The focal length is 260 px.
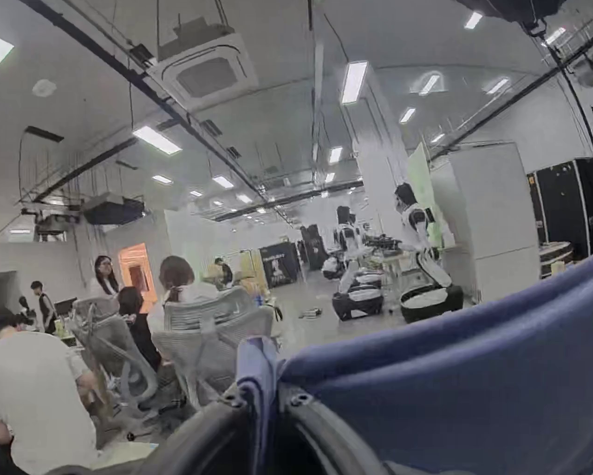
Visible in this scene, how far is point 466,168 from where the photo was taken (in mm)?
2519

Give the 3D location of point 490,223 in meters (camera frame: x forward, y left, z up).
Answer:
(2.482, -2.172, 0.219)

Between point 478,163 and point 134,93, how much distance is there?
5031mm

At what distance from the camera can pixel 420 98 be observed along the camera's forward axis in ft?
19.019

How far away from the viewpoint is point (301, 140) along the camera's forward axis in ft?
24.161

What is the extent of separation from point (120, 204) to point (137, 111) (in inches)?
102.61

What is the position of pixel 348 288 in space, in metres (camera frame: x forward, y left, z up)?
(3.607, -0.734, -0.694)

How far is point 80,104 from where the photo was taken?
3.508 m

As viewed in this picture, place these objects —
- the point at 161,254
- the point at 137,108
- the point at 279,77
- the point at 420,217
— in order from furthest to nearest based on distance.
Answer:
the point at 161,254 → the point at 279,77 → the point at 137,108 → the point at 420,217

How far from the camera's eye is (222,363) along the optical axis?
99.9cm

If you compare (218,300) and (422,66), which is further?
(422,66)

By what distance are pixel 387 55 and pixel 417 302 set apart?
5.382 meters

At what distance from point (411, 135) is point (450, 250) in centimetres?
417.7

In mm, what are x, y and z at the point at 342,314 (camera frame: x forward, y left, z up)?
(3459, -647, -1033)

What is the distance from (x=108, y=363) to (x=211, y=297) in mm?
871

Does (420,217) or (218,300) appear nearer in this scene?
(218,300)

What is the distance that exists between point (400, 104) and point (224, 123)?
14.287 ft

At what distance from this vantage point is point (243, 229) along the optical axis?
7.334 m

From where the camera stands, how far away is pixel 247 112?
19.450 ft

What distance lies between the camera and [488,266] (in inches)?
98.71

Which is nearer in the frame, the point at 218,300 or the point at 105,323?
the point at 218,300

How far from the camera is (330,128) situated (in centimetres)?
657.4

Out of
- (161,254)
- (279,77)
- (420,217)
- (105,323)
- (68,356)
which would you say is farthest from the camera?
(161,254)
